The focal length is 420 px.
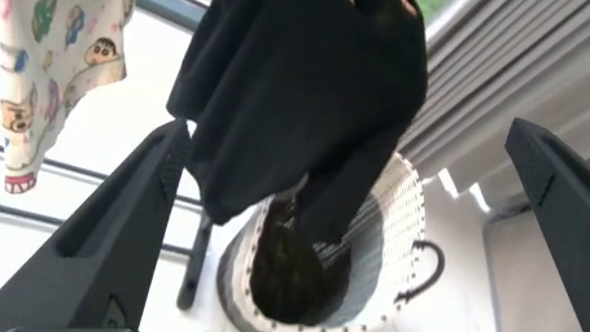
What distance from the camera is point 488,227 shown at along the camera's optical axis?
1923mm

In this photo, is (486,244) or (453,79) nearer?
(453,79)

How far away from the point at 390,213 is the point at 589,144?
94.2 centimetres

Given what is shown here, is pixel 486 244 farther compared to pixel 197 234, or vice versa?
pixel 486 244

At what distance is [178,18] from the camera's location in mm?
1732

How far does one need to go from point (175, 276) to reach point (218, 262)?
0.134 meters

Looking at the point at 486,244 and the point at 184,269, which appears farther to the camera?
the point at 486,244

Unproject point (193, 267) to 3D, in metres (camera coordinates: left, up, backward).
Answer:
(0.294, -0.296, -1.275)

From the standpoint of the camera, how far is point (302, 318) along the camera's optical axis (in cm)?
132.8

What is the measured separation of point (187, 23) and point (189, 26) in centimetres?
1.5

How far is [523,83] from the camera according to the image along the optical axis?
1.311 metres

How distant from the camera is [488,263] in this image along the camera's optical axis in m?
1.827

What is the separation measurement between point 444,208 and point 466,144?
391 millimetres

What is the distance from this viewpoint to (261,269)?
1.346 m

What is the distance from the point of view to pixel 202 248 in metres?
1.311

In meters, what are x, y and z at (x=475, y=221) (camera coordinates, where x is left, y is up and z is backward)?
(-0.832, -0.252, -1.919)

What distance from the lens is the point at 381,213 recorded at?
4.115 ft

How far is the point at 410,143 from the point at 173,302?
1.015m

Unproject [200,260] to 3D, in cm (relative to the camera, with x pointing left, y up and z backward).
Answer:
(27.8, -27.7, -129.1)

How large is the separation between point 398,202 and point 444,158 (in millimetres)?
580

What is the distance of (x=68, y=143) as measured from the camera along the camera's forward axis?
1.323m
